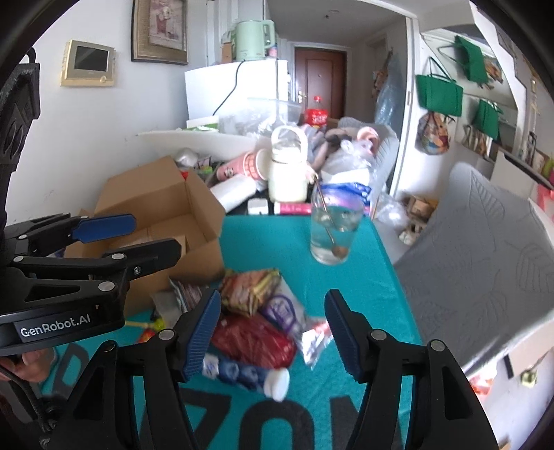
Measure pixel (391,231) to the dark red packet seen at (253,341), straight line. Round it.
roughly 1.75 metres
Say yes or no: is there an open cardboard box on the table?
Yes
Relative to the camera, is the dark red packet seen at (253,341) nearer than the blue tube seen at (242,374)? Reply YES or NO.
NO
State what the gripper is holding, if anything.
Nothing
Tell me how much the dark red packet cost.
Can't tell from the photo
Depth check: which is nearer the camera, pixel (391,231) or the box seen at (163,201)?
the box seen at (163,201)
